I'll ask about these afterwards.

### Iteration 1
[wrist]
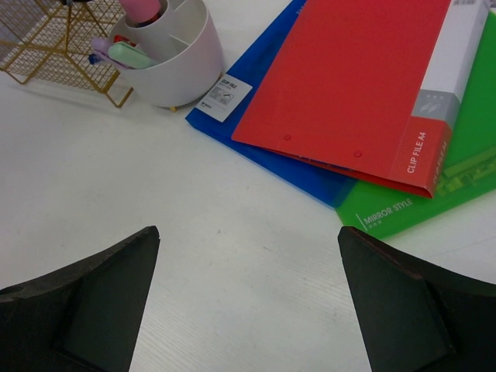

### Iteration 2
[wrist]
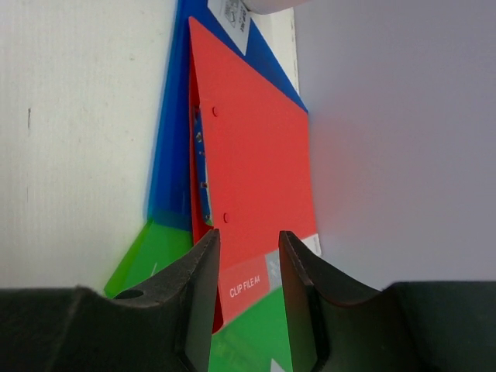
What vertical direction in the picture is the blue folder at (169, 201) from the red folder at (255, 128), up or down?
down
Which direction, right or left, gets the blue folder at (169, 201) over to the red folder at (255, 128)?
right
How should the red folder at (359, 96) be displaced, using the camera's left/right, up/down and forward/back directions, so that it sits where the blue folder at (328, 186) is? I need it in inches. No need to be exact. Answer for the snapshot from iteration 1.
left by 2 inches; down by 4 inches; back by 1 inch
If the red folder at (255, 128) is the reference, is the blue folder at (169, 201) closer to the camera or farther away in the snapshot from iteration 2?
closer
